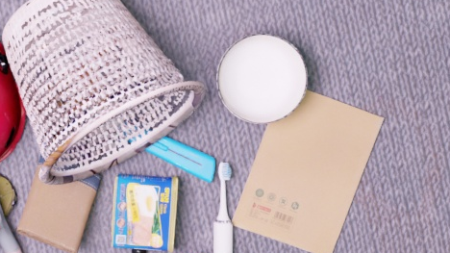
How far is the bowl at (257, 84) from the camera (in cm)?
115.8
